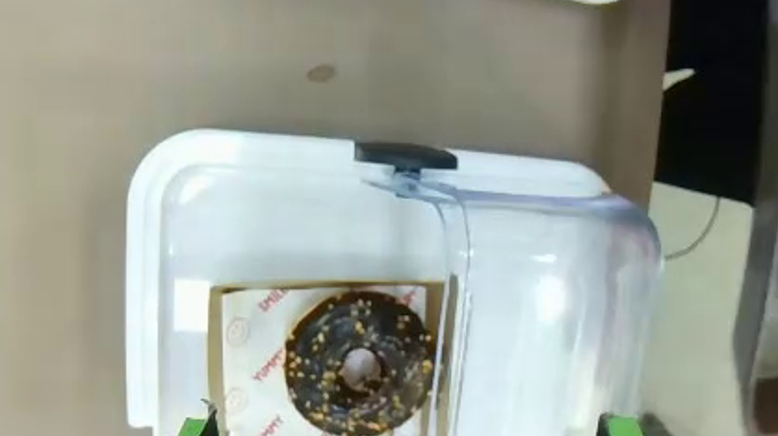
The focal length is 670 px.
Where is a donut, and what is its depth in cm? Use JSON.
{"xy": [359, 366], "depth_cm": 40.3}
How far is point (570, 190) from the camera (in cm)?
42.0
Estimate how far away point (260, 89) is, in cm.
39.0
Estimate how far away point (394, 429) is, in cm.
41.1
